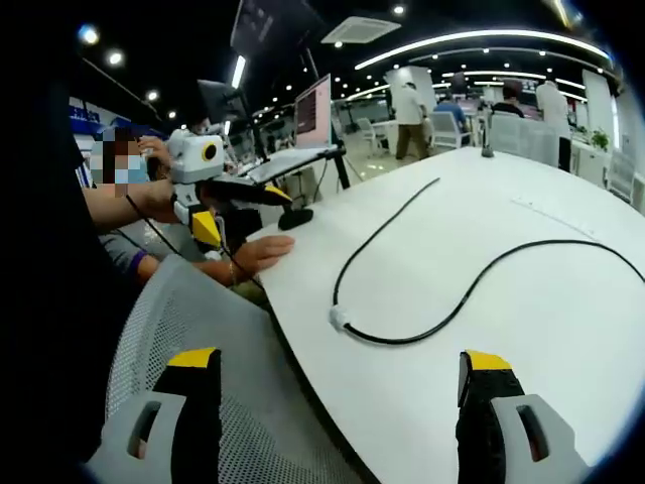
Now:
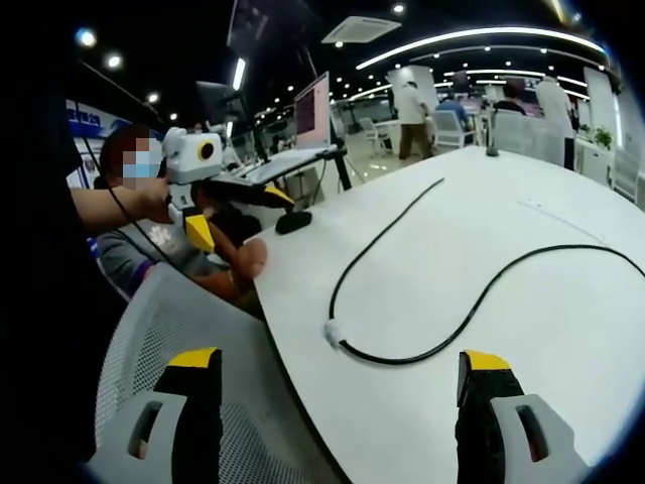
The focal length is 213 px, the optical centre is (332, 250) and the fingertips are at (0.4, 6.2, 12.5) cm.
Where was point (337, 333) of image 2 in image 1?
[341, 317]
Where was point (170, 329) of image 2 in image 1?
[182, 317]
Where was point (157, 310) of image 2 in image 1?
[169, 299]
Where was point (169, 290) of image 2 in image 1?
[181, 282]
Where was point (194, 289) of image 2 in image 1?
[204, 281]
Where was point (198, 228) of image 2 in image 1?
[205, 224]
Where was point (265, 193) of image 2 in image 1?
[266, 191]
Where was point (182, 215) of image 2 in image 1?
[189, 212]
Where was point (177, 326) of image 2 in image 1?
[189, 314]
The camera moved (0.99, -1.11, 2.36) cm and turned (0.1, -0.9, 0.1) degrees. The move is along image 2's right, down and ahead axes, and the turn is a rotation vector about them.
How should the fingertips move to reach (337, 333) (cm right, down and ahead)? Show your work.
In image 1: (341, 317)
Lens distortion: too large to triangulate
Estimated depth ≈ 24.3 cm
Right of the camera ≈ 0.6 cm
Down from the camera ≈ 10.0 cm
Offset = (right, down, depth) - fingertips = (0.6, 10.0, 24.3) - (0.4, 6.2, 12.5) = (0.2, 3.8, 11.8) cm
Between the fingers? no
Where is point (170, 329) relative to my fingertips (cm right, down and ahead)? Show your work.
In image 1: (182, 317)
Lens distortion: too large to triangulate
Estimated depth ≈ 17.7 cm
Right of the camera ≈ -18.3 cm
Down from the camera ≈ 8.9 cm
Offset = (right, down, depth) - fingertips = (-18.3, 8.9, 17.7) - (0.4, 6.2, 12.5) = (-18.7, 2.7, 5.2) cm
Between the fingers? no
